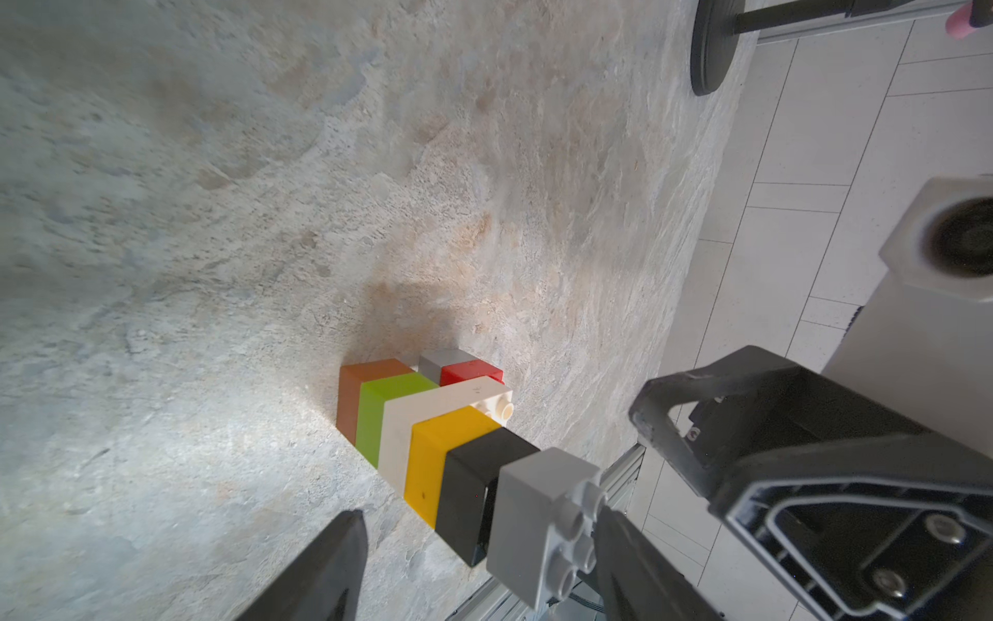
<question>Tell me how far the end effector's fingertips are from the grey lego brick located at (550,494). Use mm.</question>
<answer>Roughly 20 mm.</answer>
